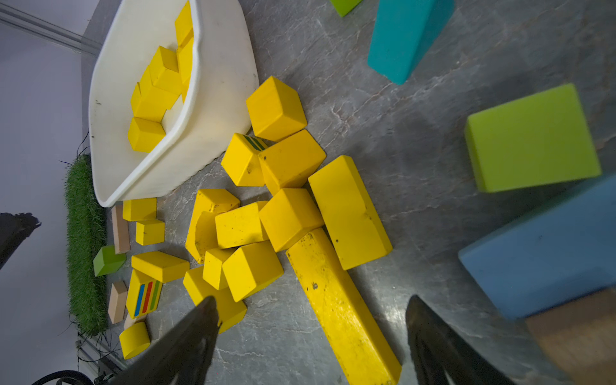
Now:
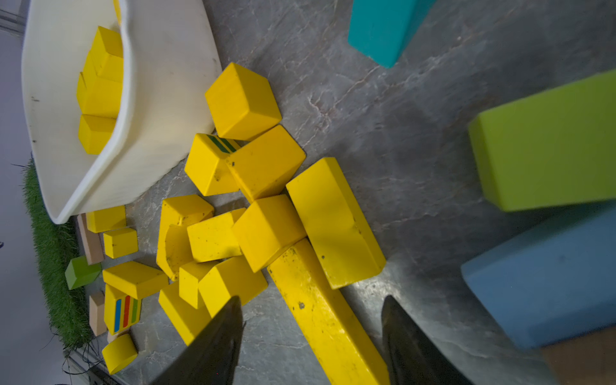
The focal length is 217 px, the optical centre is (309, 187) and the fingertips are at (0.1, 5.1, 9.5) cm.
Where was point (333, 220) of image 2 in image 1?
[348, 207]
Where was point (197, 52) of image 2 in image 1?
[242, 67]
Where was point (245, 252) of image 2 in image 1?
[269, 234]
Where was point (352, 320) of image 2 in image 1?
[360, 302]
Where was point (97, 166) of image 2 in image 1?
[154, 154]
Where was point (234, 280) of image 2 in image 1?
[256, 261]
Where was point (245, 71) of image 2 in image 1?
[281, 83]
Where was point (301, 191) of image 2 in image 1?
[321, 183]
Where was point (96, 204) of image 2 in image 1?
[139, 192]
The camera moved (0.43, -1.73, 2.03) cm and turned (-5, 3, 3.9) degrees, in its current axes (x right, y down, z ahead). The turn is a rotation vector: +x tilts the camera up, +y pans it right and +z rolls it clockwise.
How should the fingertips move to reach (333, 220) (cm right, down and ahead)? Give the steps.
In image 1: (348, 207)
Lens distortion: small
Corrected for the turn = (348, 207) rotated by (5, -3, -3.9) degrees = (337, 186)
Parallax in y = 186 − 220 = -34 px
Pixels from centre = 186 − 187 = -1 px
Depth = (focal length × move down − pixels from centre × move ahead) ÷ parallax = (217 × (-1.73) − (-1) × 2.03) ÷ (-34) = (-375.41 − (-2.03)) ÷ (-34) = -373.38 ÷ (-34) = 11.0 cm
Right of the camera = (x − centre x) × depth ÷ focal length = (333 − 309) × 11.0 ÷ 217 = 1.2 cm
Down from the camera = (y − centre y) × depth ÷ focal length = (220 − 187) × 11.0 ÷ 217 = 1.7 cm
From the fingertips = (right, down, depth) − fingertips = (1.2, 1.7, 11.0) − (0.1, 5.1, 9.5) = (1.1, -3.4, 1.5) cm
Would the fingertips close on that exact spot? no
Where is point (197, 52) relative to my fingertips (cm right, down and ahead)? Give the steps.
In image 1: (242, 67)
Lens distortion: small, but non-square pixels can throw off triangulation
Estimated depth ≈ 14.2 cm
Right of the camera ≈ -7.4 cm
Down from the camera ≈ -8.2 cm
From the fingertips = (right, down, depth) − fingertips = (-7.4, -8.2, 14.2) − (0.1, 5.1, 9.5) = (-7.5, -13.3, 4.7) cm
Would the fingertips close on that exact spot? no
